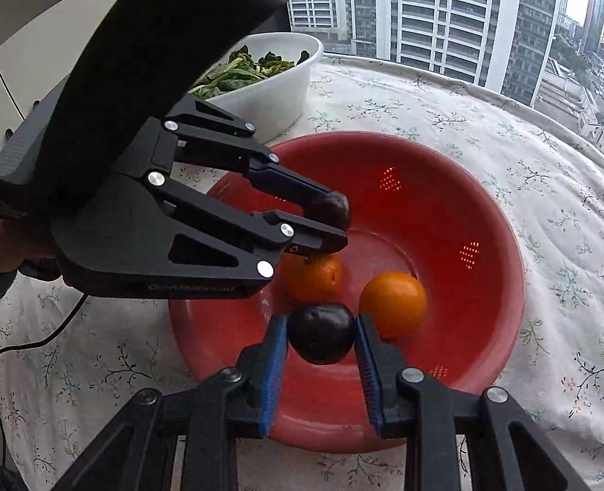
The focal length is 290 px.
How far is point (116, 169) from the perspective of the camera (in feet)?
0.27

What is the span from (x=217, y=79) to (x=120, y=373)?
0.31 meters

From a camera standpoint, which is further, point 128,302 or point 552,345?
point 128,302

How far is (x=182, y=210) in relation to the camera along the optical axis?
0.10m

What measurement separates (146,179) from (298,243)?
75mm

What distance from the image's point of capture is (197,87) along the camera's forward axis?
0.28m

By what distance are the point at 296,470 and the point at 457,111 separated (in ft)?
1.28

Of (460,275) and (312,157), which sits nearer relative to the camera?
(460,275)

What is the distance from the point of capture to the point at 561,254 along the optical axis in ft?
0.56

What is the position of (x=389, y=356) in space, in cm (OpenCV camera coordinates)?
(2.8, 3.6, 8.5)

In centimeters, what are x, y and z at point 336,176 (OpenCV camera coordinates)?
(2.5, -5.1, 20.5)

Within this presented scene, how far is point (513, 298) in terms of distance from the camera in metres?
0.11

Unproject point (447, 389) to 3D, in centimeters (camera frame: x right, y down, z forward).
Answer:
(4.0, 4.1, 6.6)

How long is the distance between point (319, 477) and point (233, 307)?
11.3cm

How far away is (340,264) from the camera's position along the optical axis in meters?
0.17

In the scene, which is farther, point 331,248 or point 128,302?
point 128,302

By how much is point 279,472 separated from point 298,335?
0.311 feet

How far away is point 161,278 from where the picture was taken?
80mm

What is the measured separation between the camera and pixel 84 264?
2.52 inches

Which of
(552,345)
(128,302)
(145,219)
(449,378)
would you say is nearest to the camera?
(145,219)

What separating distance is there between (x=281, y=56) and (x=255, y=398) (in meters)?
0.39

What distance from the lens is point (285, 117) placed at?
0.28 metres

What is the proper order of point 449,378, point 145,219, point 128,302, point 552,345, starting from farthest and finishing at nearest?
point 128,302
point 552,345
point 449,378
point 145,219
